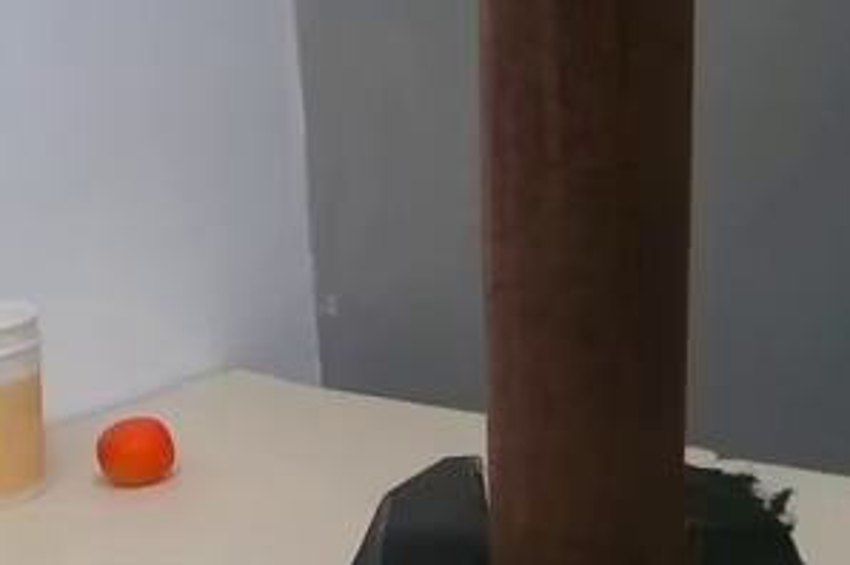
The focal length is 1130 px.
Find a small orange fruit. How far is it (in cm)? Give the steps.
Pixel: (135, 449)
Edges: (98, 452), (175, 452)
Size in the image = 175 - 98 = 77 px
Actual size ~ 4.3 cm
Depth = focal length * actual size / size in the image = 1130 * 4.3 / 77 = 63.1 cm
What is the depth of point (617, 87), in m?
0.06
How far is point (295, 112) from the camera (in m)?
0.93
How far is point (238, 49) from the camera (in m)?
0.87
